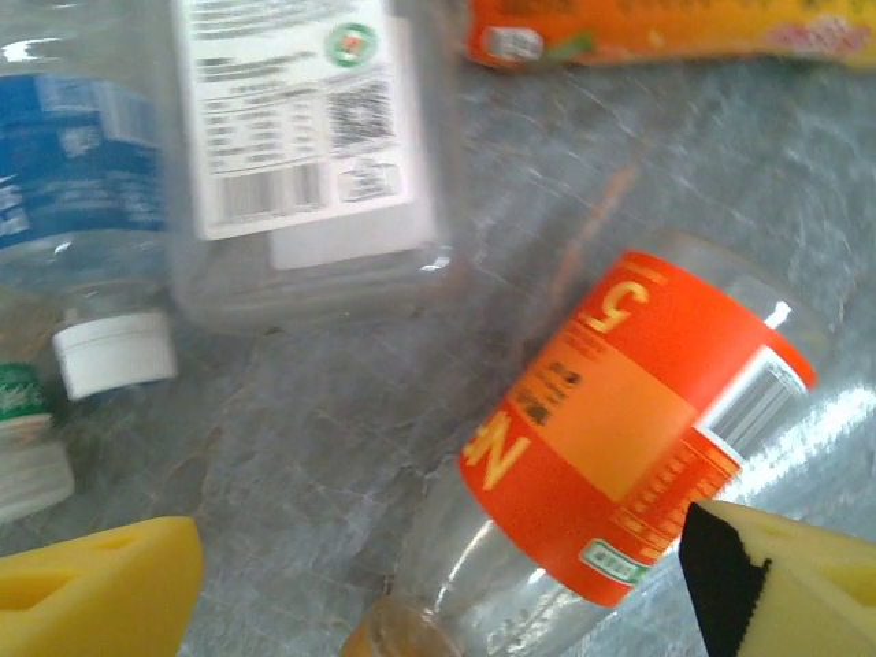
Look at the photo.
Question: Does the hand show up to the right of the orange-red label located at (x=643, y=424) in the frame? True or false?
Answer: false

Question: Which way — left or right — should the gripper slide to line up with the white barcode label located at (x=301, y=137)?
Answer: left

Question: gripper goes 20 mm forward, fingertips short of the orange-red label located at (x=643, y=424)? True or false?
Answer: true

